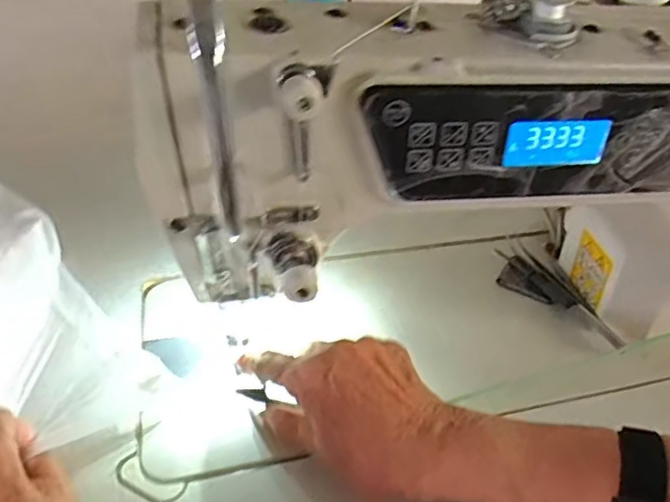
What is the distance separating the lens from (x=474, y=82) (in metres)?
0.28

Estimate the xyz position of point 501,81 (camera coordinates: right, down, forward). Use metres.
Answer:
(0.078, -0.079, 0.284)

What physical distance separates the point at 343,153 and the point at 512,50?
0.314 feet

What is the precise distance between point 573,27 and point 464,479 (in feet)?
0.78

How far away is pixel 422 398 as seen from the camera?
0.33 metres

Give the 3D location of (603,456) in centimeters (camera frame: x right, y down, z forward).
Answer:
(13.2, 10.1, 28.2)

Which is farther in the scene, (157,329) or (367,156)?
(157,329)

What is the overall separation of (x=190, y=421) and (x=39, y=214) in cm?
17.4

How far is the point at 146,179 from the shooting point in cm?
29.9

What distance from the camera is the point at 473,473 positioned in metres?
0.29

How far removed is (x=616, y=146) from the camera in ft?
1.02

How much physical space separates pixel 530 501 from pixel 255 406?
0.594 ft

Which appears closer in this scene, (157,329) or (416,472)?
(416,472)

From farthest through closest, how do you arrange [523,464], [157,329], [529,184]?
[157,329], [529,184], [523,464]

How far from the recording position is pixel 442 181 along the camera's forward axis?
1.031ft

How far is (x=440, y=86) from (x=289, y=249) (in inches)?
4.30

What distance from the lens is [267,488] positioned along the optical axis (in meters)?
0.35

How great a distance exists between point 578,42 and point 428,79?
90mm

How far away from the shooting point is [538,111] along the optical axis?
0.29 meters

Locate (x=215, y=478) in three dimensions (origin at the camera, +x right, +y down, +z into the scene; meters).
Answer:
(-0.065, 0.129, 0.357)

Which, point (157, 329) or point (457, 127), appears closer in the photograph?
point (457, 127)

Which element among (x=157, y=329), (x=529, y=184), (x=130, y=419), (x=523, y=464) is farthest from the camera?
(x=157, y=329)

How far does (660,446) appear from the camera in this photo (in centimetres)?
28.0
